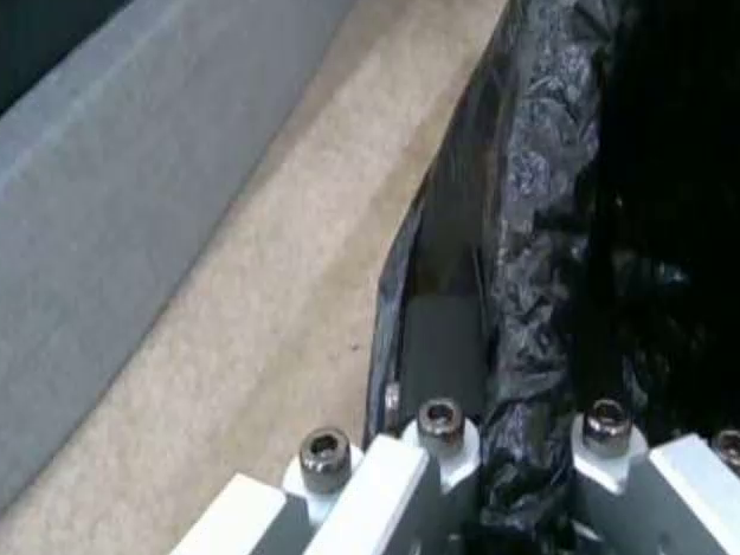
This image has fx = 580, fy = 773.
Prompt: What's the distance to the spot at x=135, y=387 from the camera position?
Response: Somewhere near 54.8 centimetres.

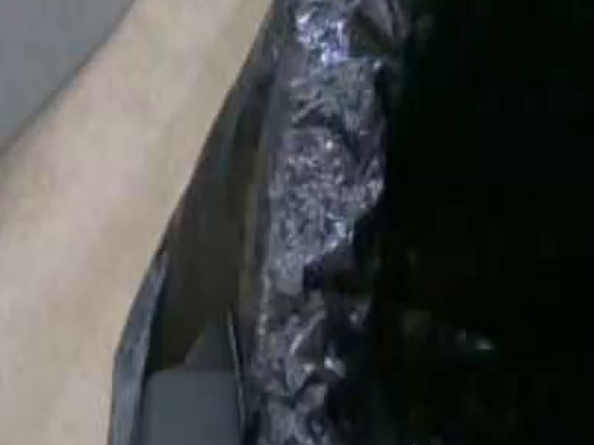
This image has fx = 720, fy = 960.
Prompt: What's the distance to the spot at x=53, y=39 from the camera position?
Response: Somewhere near 75.0 centimetres.

